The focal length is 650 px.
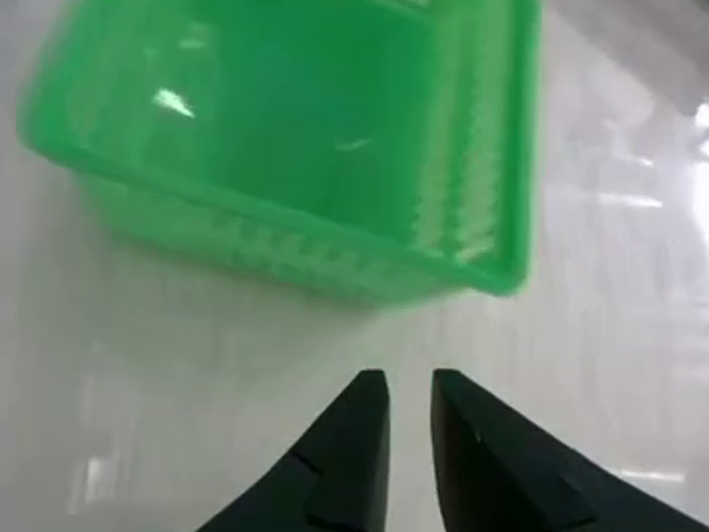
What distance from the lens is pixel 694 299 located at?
0.831ft

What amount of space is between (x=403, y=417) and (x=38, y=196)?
12.4 cm

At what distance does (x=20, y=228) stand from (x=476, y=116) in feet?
0.45

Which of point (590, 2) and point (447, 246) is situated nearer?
point (447, 246)

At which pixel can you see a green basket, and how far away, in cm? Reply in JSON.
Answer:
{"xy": [307, 110], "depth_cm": 22.8}

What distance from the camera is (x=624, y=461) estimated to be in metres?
0.21

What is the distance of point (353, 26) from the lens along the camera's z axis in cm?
25.0

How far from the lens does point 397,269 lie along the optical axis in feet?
0.54

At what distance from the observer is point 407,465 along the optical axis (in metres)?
0.19

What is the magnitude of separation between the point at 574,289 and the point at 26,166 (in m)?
0.18

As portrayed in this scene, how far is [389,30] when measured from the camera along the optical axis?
256mm

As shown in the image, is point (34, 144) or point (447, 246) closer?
point (34, 144)

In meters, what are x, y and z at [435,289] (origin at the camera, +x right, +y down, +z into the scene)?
(0.021, 0.006, 0.171)

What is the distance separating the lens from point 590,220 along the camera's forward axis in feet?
0.83

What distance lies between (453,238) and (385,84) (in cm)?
8.5

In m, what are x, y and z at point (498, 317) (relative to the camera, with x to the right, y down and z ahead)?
(0.050, 0.018, 0.221)

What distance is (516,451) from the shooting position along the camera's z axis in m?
0.07

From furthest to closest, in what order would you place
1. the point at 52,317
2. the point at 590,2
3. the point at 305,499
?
the point at 590,2, the point at 52,317, the point at 305,499
